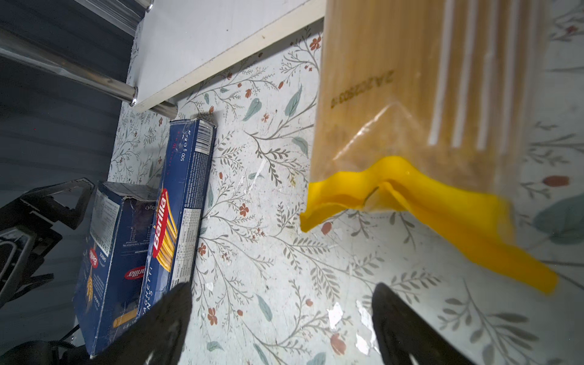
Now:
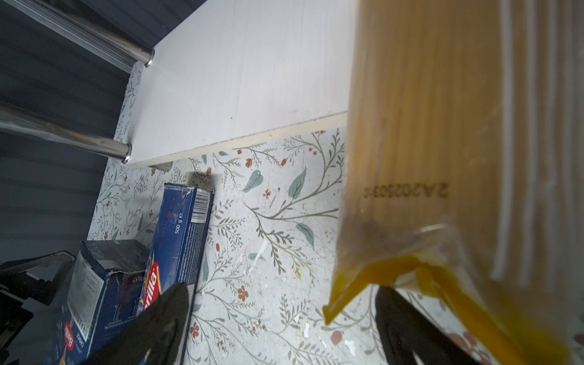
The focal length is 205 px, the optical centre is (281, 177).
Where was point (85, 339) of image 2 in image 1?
[107, 255]
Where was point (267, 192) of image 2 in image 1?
[266, 116]
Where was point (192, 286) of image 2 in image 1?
[198, 210]
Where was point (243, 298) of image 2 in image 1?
[244, 214]
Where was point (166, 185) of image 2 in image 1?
[171, 123]
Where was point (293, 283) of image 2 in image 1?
[288, 190]
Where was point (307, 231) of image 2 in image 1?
[302, 143]
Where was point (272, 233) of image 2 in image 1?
[270, 151]
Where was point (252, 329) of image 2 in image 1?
[252, 237]
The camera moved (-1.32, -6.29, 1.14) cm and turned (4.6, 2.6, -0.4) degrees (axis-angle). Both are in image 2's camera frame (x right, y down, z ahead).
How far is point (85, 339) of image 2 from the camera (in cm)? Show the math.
In image 1: (107, 255)
Lens distortion: small, but non-square pixels can throw off triangulation
Estimated depth ≈ 24.0 cm
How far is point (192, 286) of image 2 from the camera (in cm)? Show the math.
In image 1: (198, 210)
Lens distortion: small, but non-square pixels can throw off triangulation
Estimated depth ≈ 25.1 cm
